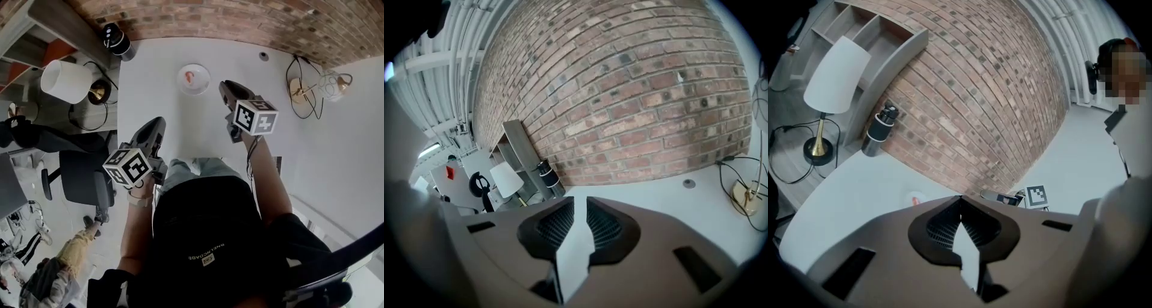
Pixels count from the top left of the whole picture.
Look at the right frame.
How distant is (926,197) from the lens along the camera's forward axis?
0.45 m

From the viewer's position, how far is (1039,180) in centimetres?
82.2

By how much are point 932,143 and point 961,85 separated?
0.35 m

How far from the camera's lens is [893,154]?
470 mm

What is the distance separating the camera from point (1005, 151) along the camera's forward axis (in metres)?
0.69

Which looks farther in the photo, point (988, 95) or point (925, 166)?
point (925, 166)

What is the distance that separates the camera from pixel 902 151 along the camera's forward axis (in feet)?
1.57

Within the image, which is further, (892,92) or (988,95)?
(988,95)

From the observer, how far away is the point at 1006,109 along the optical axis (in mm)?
535

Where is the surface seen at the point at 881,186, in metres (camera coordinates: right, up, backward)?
(-0.323, -0.135, -0.302)

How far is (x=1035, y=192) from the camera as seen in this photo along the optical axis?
0.19 meters

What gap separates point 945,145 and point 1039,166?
1.09 m

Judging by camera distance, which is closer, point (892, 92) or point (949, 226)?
point (949, 226)

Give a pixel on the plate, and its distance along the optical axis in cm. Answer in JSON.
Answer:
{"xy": [913, 198], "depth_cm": 38.1}

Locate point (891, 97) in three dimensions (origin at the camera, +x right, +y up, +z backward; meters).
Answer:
(-0.341, 0.279, -0.349)

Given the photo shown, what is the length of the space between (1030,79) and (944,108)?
2.287 feet

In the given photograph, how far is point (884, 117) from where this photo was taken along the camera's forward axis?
0.29m

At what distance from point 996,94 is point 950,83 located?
28.7 centimetres
